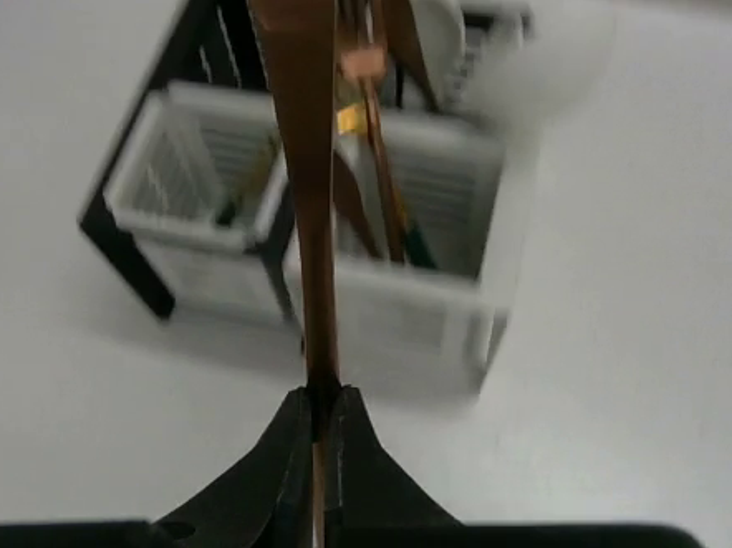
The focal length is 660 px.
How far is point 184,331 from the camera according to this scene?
0.43 m

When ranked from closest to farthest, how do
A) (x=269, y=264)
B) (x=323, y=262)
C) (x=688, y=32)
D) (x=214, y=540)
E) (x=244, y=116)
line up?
(x=214, y=540) < (x=323, y=262) < (x=269, y=264) < (x=244, y=116) < (x=688, y=32)

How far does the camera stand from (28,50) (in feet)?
1.80

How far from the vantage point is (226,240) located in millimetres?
312

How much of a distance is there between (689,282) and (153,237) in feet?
1.11

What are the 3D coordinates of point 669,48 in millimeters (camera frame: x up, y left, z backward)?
(174, -235, -521)

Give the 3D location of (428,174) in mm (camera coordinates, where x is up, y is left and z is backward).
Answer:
(53, -33, -357)

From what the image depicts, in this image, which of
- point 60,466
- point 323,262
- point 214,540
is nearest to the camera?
point 214,540

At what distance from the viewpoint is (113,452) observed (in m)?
0.40

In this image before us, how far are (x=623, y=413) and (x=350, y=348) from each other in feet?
0.57

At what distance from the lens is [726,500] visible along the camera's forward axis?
372 mm

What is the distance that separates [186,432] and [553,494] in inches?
8.90

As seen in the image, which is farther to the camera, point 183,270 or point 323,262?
point 183,270

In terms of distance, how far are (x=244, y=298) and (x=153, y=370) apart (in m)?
0.09

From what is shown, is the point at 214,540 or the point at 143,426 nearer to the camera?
the point at 214,540

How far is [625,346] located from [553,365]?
0.05 meters

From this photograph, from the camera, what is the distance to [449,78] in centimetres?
38.2

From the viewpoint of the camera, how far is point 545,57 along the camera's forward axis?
264 millimetres

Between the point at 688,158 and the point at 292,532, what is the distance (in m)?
0.48

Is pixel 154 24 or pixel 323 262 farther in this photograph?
pixel 154 24

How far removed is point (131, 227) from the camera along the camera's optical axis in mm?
319

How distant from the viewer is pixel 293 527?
0.249 feet

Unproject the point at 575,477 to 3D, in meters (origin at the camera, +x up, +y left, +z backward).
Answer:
(-0.120, -0.124, -0.381)
